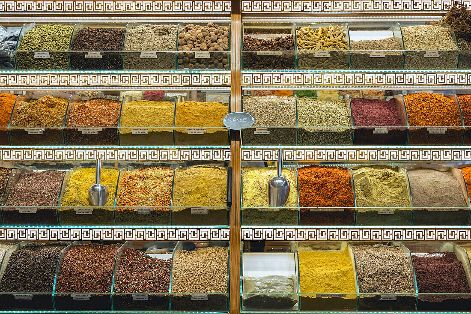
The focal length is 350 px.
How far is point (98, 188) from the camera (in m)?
2.131
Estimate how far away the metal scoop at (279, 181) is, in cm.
210.7
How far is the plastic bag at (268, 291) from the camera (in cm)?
208.8
